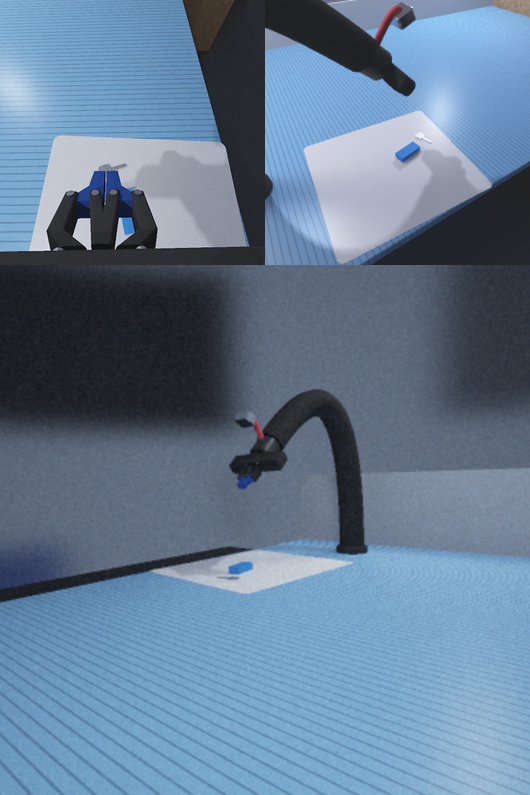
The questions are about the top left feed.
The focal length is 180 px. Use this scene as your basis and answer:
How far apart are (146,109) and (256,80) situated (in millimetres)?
1678

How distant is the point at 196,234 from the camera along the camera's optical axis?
306 millimetres

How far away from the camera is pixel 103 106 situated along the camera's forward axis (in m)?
0.401

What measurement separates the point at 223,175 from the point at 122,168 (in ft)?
0.609

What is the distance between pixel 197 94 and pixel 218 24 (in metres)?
1.494

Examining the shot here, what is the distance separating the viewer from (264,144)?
1406mm

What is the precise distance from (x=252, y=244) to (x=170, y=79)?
3.924ft

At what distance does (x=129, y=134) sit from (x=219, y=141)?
183mm

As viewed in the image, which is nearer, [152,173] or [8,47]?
[152,173]

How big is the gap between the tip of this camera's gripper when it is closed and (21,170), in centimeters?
27.4

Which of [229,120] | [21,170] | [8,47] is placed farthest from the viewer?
[229,120]

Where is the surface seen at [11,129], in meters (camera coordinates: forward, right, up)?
(0.365, -0.258, 0.007)

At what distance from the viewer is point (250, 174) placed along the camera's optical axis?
4.271 ft

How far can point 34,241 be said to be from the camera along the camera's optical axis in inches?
11.17

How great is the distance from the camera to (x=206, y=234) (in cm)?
30.7

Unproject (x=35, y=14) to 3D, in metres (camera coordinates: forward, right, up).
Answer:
(0.531, -0.298, 0.362)

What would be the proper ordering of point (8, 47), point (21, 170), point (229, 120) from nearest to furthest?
point (21, 170) < point (8, 47) < point (229, 120)

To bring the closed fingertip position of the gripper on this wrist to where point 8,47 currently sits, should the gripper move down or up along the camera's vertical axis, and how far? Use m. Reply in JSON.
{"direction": "up", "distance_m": 0.268}

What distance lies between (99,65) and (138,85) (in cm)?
11.7

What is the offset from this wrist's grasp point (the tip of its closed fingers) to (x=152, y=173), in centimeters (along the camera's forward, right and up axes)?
(20.5, 5.6, -4.1)

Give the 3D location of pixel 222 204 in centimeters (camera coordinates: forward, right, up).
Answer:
(32.9, 15.5, -12.4)

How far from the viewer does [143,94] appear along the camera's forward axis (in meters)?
0.421

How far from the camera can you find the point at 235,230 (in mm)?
313

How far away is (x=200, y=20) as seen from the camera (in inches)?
59.74

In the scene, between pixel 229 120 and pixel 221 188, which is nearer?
pixel 221 188

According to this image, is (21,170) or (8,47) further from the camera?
(8,47)

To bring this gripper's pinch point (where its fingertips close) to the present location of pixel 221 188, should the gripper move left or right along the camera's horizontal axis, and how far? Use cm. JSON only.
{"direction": "right", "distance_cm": 17.9}
